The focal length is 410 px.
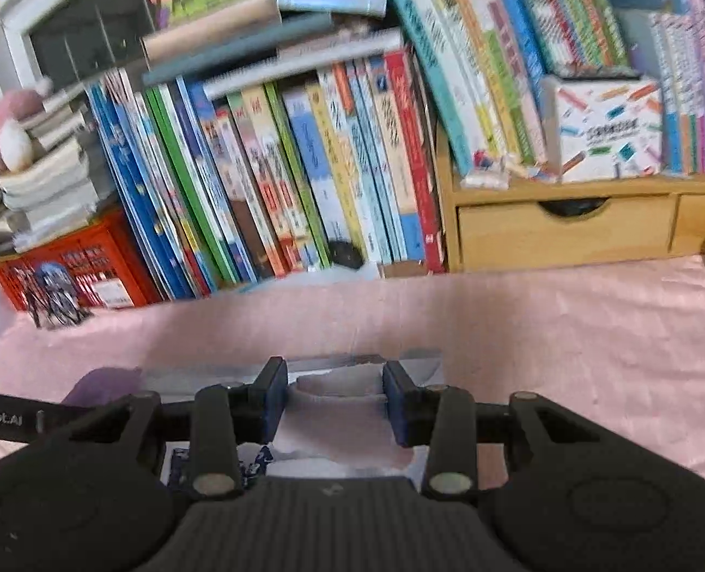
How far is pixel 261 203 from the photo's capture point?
436 mm

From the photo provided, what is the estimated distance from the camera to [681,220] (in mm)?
316

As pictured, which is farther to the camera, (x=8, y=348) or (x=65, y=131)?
(x=8, y=348)

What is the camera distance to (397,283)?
0.42 m

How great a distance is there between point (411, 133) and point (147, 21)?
0.57 metres

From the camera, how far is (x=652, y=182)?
0.31 m

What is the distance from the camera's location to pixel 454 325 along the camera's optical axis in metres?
0.35

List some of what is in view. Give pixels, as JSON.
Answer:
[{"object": "grey tray", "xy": [415, 362]}]

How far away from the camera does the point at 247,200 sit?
0.43m

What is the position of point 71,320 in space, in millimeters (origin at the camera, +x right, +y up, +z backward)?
(-407, -54, -487)

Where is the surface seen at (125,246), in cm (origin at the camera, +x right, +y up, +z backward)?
(-27.9, 4.7, -44.3)

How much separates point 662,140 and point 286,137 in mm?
388

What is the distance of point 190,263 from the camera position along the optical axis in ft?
1.54

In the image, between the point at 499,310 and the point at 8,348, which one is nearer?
the point at 499,310

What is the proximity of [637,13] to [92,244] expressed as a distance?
2.191 ft

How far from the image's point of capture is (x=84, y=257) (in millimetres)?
451

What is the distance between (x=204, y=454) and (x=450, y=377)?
26.7 centimetres

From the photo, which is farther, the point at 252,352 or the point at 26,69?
the point at 26,69
